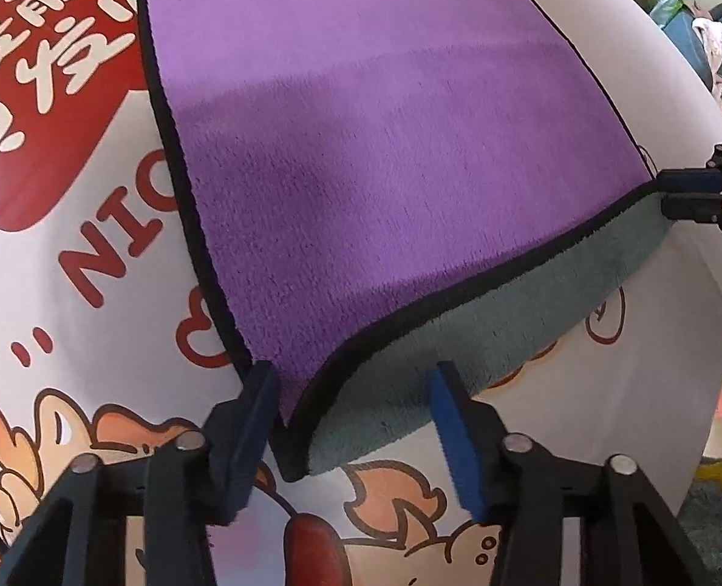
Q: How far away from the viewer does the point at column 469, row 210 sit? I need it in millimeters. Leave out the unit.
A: 158
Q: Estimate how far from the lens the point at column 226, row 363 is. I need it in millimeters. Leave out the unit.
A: 129
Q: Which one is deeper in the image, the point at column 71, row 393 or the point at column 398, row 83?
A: point at column 398, row 83
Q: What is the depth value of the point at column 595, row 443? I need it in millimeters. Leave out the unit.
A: 161
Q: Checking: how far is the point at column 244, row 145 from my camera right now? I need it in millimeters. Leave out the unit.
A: 140
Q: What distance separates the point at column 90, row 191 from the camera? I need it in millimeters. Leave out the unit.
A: 125
